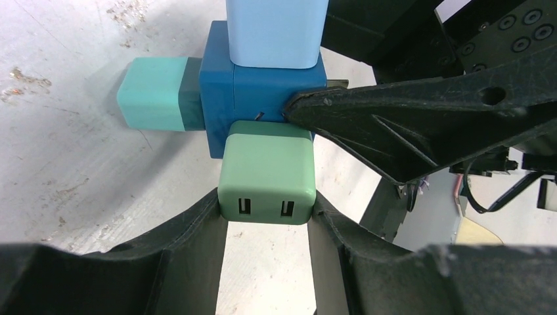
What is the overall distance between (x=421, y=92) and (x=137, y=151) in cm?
16.4

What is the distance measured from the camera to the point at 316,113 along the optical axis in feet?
0.419

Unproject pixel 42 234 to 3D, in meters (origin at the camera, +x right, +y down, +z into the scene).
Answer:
(-0.126, 0.039, 0.150)

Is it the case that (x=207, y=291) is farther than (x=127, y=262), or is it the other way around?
(x=207, y=291)

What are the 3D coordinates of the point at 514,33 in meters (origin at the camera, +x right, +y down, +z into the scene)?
(0.112, -0.060, 0.132)

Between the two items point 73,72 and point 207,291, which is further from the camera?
point 73,72

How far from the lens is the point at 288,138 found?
0.132m

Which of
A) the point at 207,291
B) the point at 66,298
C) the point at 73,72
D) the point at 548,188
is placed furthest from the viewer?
the point at 548,188

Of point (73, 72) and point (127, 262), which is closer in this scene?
point (127, 262)

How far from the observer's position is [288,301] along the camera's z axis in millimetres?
308

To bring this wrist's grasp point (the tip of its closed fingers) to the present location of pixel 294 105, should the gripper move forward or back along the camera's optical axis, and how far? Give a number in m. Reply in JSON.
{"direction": "back", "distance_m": 0.021}

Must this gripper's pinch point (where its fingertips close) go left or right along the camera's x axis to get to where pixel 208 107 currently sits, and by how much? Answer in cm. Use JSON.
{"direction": "left", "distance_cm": 2.7}

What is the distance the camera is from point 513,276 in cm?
3.1

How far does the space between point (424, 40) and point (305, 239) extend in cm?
22.6

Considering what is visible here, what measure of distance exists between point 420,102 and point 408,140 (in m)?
0.027

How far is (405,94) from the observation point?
0.118 meters

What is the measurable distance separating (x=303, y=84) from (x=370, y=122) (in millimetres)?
36

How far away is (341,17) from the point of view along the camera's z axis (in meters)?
0.164

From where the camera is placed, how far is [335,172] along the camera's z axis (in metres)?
0.350

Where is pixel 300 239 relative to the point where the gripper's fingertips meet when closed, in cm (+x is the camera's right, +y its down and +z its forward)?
(3.1, 7.0, 16.4)

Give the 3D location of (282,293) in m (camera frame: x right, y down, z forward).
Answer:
(0.005, 0.140, 0.300)

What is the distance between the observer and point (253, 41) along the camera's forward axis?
119mm

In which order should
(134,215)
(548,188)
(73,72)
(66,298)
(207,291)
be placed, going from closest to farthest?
(66,298)
(207,291)
(73,72)
(134,215)
(548,188)

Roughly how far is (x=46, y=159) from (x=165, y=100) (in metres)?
0.074

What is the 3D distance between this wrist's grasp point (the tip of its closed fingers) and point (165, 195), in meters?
0.087

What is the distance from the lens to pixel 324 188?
13.25 inches
